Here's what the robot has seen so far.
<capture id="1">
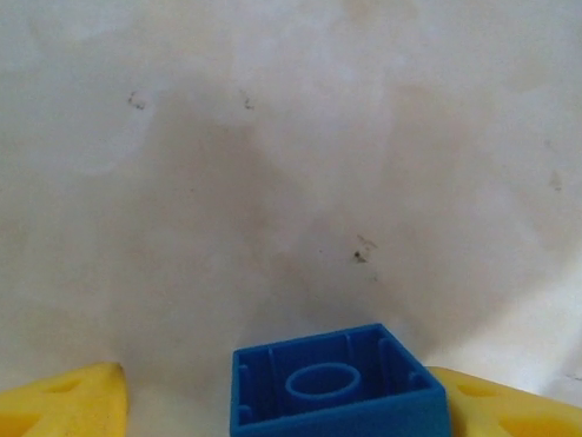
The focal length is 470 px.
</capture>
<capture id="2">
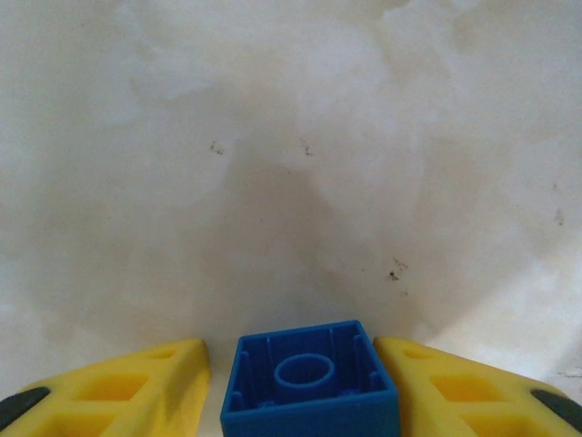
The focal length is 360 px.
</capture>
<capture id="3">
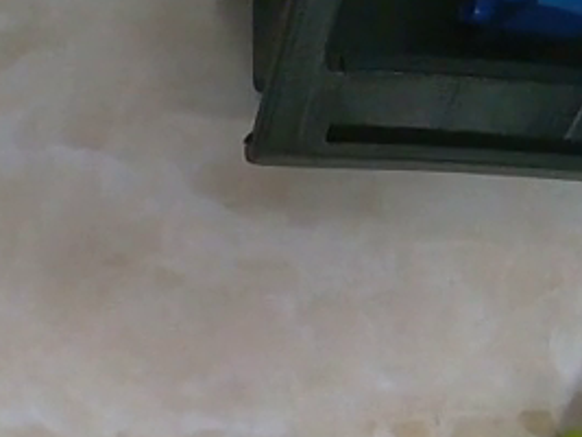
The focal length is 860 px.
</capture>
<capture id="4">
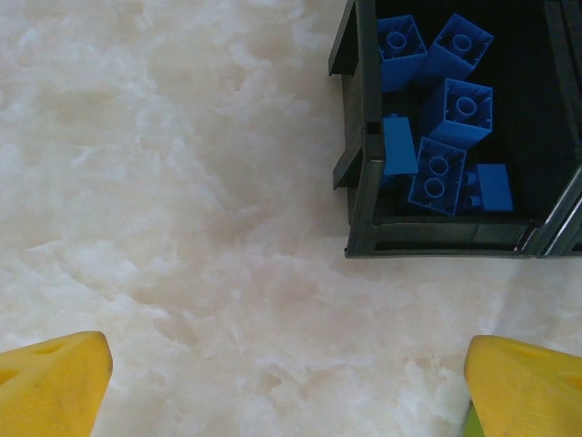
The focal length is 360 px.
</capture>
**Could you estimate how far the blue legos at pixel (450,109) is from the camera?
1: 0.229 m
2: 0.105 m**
1

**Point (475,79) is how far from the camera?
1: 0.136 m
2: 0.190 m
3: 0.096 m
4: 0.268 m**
4

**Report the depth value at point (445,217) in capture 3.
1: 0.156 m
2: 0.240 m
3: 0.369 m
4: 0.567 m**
2

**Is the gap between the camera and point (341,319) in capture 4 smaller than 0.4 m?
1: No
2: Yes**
2

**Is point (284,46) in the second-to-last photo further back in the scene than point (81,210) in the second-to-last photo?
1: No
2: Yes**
1

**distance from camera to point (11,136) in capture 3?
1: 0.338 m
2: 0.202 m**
2

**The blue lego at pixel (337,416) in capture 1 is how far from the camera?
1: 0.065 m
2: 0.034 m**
1

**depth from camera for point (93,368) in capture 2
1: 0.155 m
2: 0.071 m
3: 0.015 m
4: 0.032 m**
2

